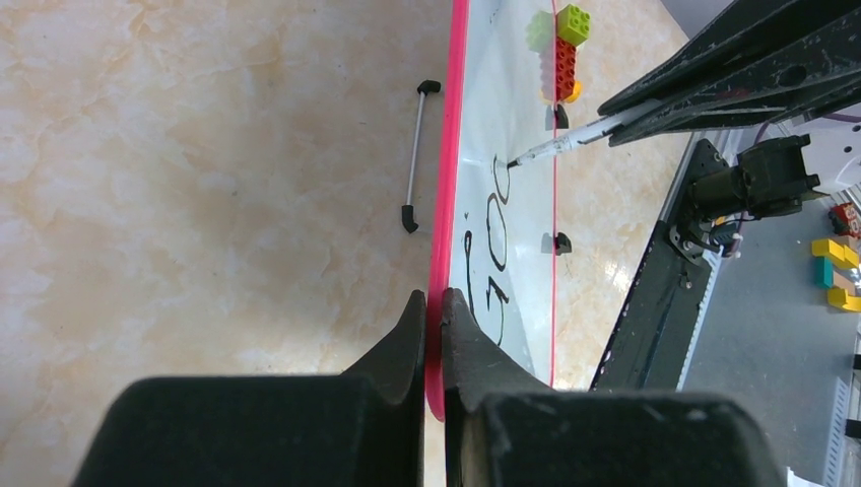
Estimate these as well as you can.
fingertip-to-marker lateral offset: Right: 8.2 cm
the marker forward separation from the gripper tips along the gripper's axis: 10.9 cm
